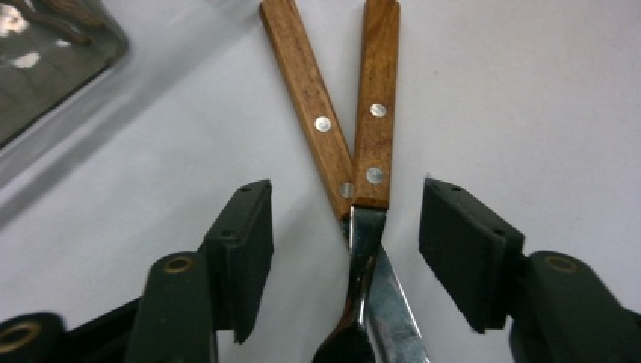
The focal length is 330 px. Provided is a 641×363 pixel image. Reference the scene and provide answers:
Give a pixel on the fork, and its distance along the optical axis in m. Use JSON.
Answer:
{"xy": [343, 335], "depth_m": 0.112}

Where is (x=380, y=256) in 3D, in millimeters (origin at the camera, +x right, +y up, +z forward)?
(23, -28, 124)

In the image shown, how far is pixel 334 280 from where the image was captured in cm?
12.4

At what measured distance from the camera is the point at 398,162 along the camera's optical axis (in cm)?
13.8

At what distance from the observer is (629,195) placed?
0.469ft

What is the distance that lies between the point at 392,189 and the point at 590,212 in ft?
0.286

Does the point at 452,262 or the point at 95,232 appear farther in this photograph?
the point at 95,232

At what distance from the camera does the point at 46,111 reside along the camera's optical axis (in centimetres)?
12.7

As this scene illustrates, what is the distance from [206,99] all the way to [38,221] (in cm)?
7.7

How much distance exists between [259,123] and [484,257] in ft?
0.327

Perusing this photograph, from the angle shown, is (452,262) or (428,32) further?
(428,32)

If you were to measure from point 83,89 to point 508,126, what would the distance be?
183 mm

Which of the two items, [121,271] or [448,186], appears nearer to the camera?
[448,186]

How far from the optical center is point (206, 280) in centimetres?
6.0

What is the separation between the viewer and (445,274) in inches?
3.40

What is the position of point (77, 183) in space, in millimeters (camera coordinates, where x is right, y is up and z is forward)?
(-93, -1, 125)

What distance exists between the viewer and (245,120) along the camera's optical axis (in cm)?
13.7

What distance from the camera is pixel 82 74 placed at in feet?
0.421
